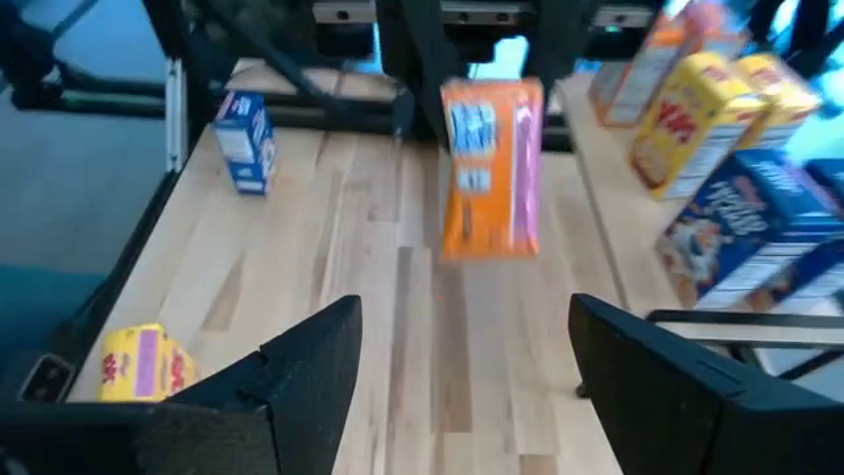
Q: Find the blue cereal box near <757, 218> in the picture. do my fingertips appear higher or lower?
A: Lower.
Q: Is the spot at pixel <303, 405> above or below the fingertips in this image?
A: Below.
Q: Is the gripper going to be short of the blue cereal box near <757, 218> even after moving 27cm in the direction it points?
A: No.
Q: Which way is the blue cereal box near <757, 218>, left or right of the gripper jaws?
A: right
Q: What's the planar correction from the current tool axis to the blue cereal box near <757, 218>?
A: Right by 21.9cm, down by 3.6cm.
